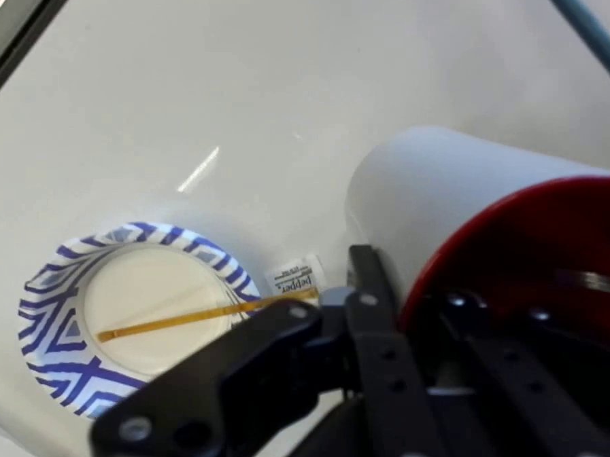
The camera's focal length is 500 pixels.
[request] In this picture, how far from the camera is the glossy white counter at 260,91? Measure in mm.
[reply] 295 millimeters
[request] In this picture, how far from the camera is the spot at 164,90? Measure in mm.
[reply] 289 millimeters
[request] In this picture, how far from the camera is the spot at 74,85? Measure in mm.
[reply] 283 millimeters
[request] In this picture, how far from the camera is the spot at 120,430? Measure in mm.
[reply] 82 millimeters
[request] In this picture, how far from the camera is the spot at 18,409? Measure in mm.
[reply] 358 millimeters
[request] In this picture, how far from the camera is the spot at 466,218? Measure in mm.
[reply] 123 millimeters
